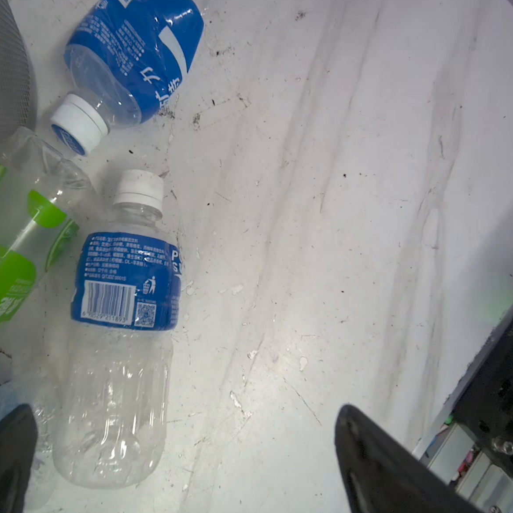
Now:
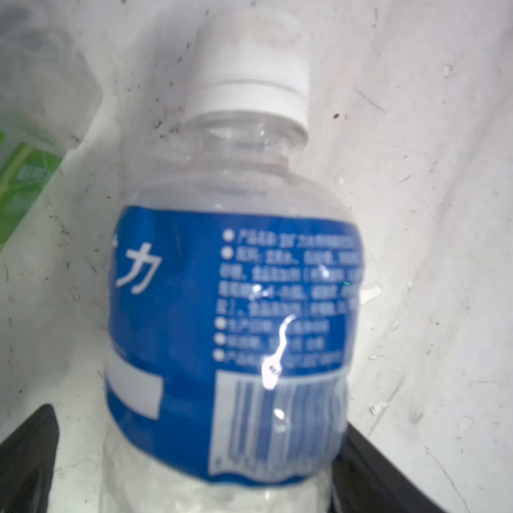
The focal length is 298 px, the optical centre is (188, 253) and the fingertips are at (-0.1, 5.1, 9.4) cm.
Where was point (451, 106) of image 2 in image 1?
[261, 197]
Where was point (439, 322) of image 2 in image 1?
[277, 302]
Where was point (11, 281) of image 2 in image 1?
[47, 291]
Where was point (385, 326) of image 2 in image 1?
[248, 306]
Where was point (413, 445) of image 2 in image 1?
[276, 377]
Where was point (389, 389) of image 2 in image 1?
[256, 342]
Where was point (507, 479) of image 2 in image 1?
[335, 397]
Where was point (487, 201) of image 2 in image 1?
[288, 239]
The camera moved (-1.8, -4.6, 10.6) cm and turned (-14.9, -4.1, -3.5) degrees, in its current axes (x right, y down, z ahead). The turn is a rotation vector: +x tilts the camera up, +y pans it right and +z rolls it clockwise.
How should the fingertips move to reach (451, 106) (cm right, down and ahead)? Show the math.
In image 1: (261, 197)
Lens distortion: small
With the camera's turn undone = (261, 197) rotated by (14.9, 4.1, 3.5) degrees = (298, 114)
Shift in x = 298 - 451 = -153 px
Pixels from centre = 298 - 188 = 110 px
Depth = (focal length × move right - pixels from centre × move ahead) / shift = (298 × (-1.8) - 110 × 10.6) / (-153) = (-536.4 - 1166) / (-153) = -1702.4 / (-153) = 11.1 cm
Right of the camera ≈ 9.8 cm
Down from the camera ≈ -5.2 cm
Offset = (right, down, depth) - fingertips = (9.8, -5.2, 11.1) - (-0.1, 5.1, 9.4) = (9.9, -10.3, 1.7) cm
Between the fingers? no
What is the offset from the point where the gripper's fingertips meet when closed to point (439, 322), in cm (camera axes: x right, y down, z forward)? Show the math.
In image 1: (277, 302)
Lens distortion: small
With the camera's turn undone = (277, 302) rotated by (14.9, 4.1, 3.5) degrees = (299, 230)
Shift in x = 299 - 439 = -140 px
Pixels from centre = 299 - 188 = 111 px
Depth = (focal length × move right - pixels from centre × move ahead) / shift = (298 × (-1.8) - 111 × 10.6) / (-140) = (-536.4 - 1176.6) / (-140) = -1713 / (-140) = 12.2 cm
Right of the camera ≈ 10.3 cm
Down from the camera ≈ 2.7 cm
Offset = (right, down, depth) - fingertips = (10.3, 2.7, 12.2) - (-0.1, 5.1, 9.4) = (10.4, -2.4, 2.8) cm
Between the fingers? no
